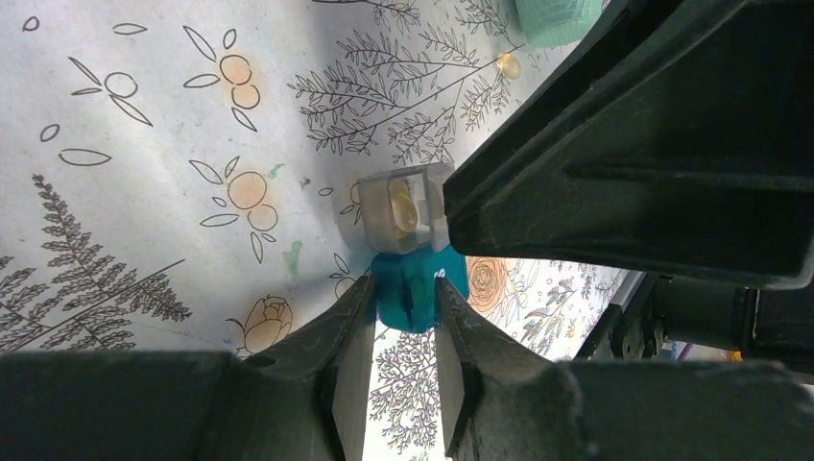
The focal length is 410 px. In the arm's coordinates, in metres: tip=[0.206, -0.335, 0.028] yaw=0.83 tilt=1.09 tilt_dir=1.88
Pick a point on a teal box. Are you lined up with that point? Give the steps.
Teal box: at (405, 273)
Going straight down, the gripper lands at: (402, 286)
Error right in the picture: about -0.005 m
Error up in the picture: about 0.005 m
Picture right, in the arm's axes = (cos(yaw), sin(yaw)) = (cos(0.83), sin(0.83)) = (0.675, 0.738)
Picture up, in the arm's axes = (-sin(yaw), cos(yaw)) = (-0.738, 0.675)
Move = error right * picture right + error up * picture up = -0.005 * (0.675, 0.738) + 0.005 * (-0.738, 0.675) = (-0.007, 0.000) m
New position = tip + move = (0.206, -0.335) + (-0.007, 0.000) = (0.199, -0.335) m
Distance to move = sqrt((-0.007)^2 + 0.000^2) = 0.007 m
Lined up (within 0.02 m)? 0.007 < 0.02, so yes
